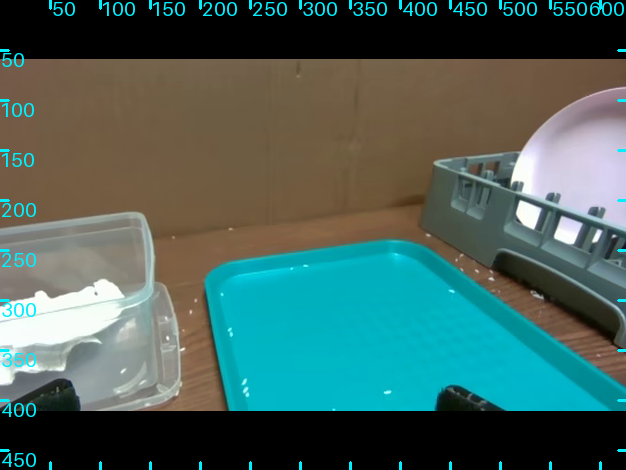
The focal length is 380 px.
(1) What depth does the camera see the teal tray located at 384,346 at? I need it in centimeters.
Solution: Around 36.1 cm
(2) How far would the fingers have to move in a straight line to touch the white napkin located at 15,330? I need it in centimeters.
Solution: Around 24.6 cm
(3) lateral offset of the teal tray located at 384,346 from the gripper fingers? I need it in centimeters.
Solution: 12.2 cm right
